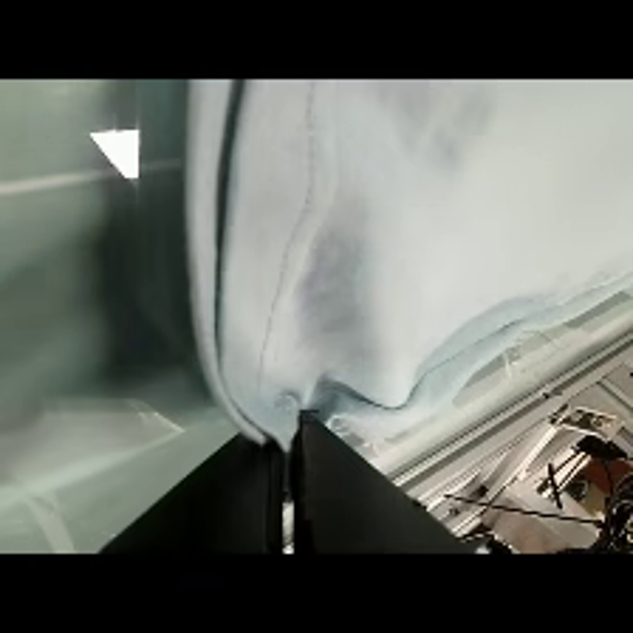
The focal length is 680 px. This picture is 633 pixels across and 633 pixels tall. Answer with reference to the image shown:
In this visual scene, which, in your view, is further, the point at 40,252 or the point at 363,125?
the point at 363,125

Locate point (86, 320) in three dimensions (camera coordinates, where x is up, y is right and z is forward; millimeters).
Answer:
(1, -34, 110)

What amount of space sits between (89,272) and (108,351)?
2.0 centimetres

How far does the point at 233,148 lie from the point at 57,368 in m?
0.047

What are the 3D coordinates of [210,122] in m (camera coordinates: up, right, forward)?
(0.029, -0.012, 0.095)

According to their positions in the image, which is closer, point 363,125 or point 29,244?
point 29,244

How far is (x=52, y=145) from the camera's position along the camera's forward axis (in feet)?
0.276

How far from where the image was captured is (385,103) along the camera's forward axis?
4.53 inches

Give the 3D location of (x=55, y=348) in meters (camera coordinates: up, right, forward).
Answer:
(-0.004, -0.039, 0.110)

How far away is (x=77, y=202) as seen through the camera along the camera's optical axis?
9.2 centimetres

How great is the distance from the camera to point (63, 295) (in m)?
0.103

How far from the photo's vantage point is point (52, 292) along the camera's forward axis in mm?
101

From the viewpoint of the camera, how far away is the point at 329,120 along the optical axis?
0.109m

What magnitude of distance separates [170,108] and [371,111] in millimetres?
39

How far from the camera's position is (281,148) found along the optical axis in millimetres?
106

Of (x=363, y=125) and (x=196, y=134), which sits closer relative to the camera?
(x=196, y=134)

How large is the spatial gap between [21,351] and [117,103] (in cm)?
4.3

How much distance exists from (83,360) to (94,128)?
0.146 ft

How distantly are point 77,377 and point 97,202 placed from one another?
0.037 meters

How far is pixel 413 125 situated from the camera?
0.125 metres

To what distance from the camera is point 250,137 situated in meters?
0.101
